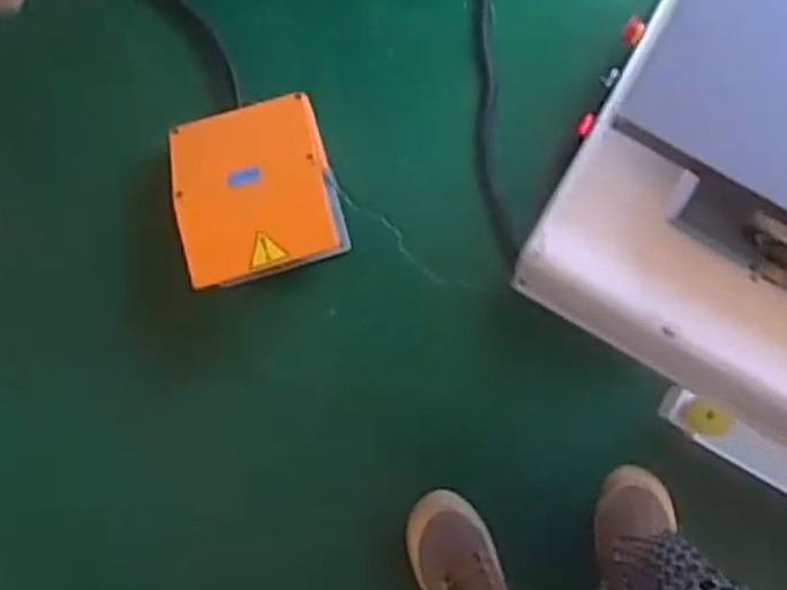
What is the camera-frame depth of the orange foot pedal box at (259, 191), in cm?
111.9
